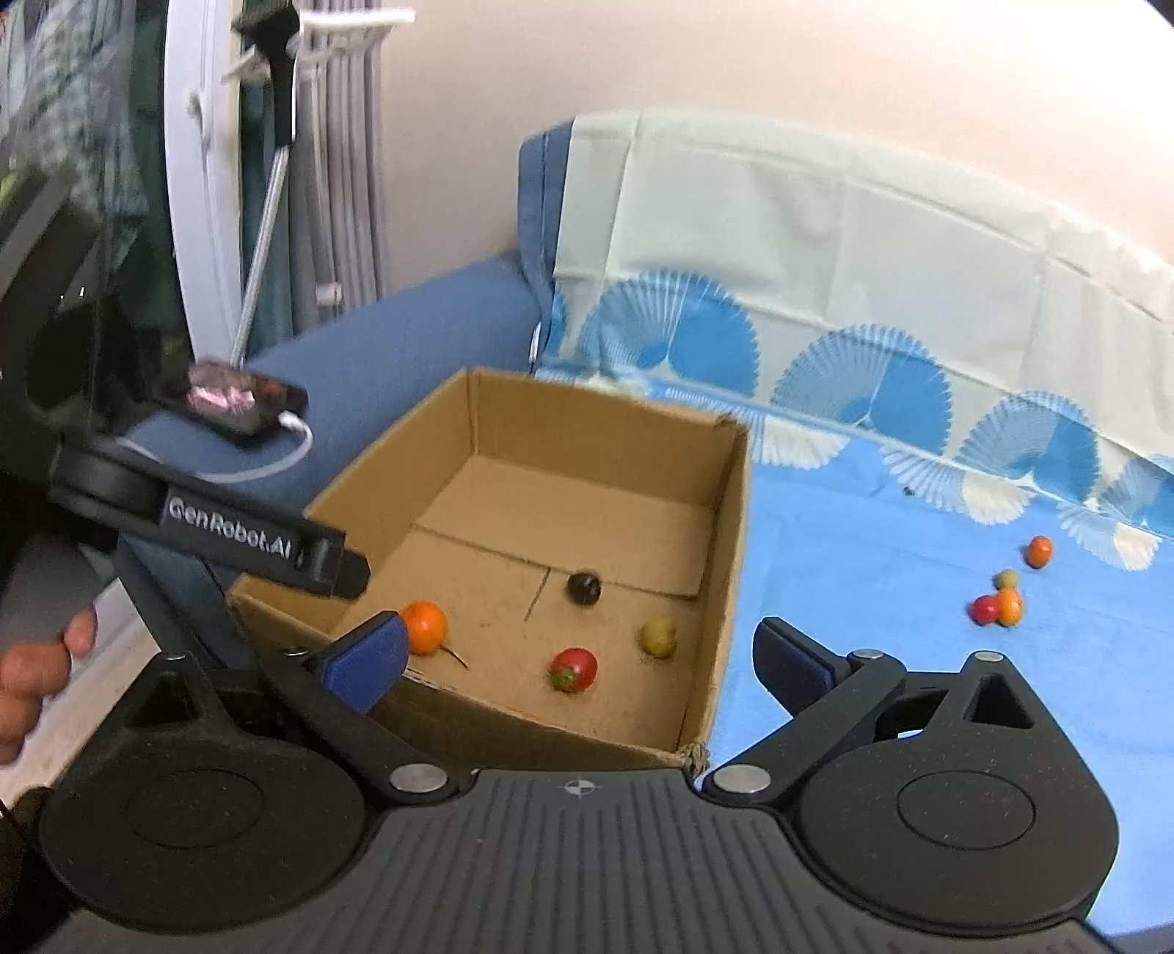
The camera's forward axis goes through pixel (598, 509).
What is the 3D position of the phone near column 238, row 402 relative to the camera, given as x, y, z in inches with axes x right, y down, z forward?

(-10.9, -2.8, 14.8)

